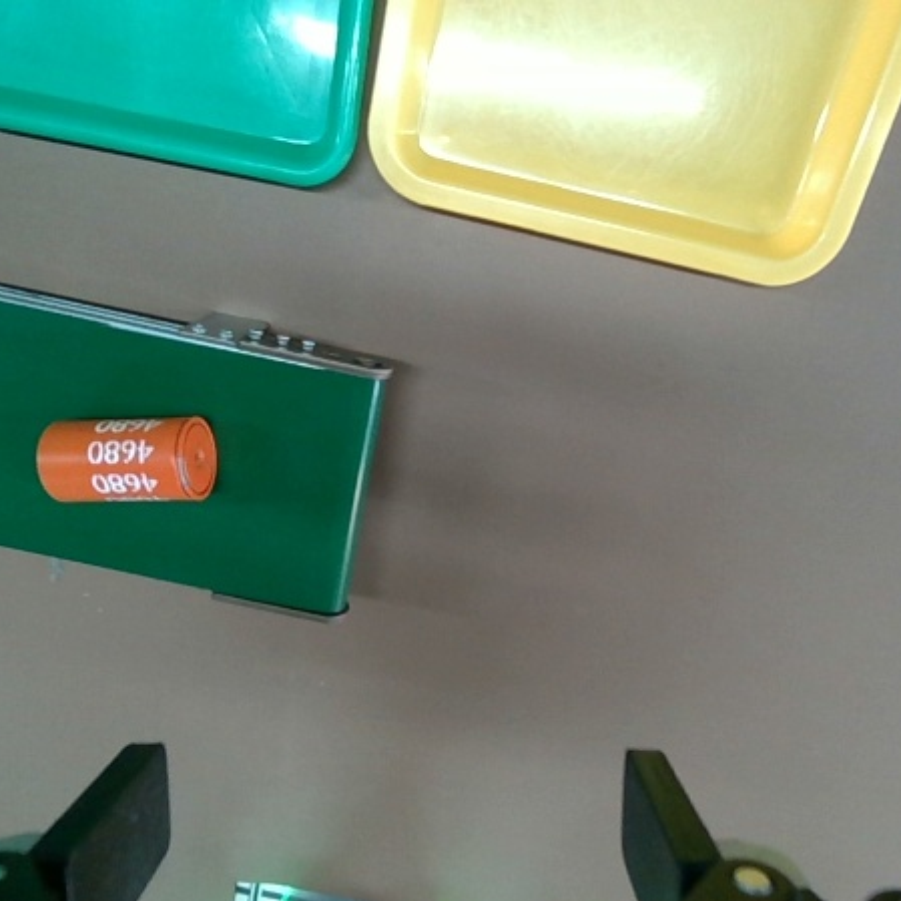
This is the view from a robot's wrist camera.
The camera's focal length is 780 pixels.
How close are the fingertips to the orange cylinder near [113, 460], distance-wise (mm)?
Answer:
About 312 mm straight-line.
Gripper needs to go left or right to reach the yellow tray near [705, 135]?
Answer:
Going by the photo, right.
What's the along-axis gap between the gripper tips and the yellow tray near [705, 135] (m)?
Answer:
Still 0.289 m.
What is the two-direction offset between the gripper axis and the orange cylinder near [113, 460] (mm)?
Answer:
Go 169 mm left and 43 mm up.
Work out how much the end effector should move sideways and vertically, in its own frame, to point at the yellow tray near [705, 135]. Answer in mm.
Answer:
Move 152 mm right and 221 mm up.
